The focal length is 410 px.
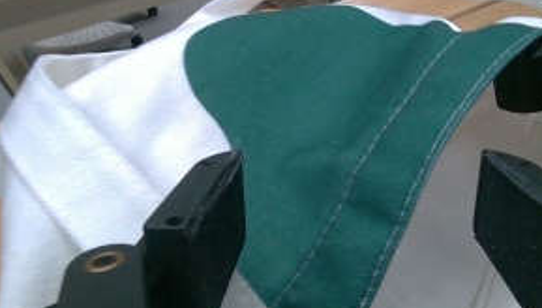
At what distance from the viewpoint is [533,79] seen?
130 mm

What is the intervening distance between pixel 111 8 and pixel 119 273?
151.7 centimetres

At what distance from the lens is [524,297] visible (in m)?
0.077

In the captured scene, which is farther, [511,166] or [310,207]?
[310,207]

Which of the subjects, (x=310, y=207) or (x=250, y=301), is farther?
(x=310, y=207)

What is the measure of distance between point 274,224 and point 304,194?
0.014m

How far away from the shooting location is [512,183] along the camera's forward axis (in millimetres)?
79

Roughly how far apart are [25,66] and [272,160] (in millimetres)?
1902

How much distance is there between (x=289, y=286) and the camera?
11.9cm

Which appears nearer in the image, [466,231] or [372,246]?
[372,246]

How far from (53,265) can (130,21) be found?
2.276 meters

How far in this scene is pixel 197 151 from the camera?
147mm

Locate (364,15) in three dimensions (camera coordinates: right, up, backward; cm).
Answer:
(4.5, 6.6, -19.0)

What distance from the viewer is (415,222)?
265 millimetres

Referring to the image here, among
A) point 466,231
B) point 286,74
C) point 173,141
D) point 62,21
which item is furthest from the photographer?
point 62,21

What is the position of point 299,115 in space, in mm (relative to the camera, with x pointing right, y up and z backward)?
(11, 15, -159)

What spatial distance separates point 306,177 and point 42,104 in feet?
0.290

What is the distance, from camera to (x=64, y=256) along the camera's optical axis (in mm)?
106

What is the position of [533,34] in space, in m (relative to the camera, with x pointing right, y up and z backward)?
(0.088, 0.040, -0.126)

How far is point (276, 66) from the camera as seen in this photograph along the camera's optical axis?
17.1cm

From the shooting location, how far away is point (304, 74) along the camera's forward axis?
0.170 metres

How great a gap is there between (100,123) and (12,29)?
140.9 cm

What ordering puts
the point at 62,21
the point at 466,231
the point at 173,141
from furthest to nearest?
the point at 62,21 → the point at 466,231 → the point at 173,141
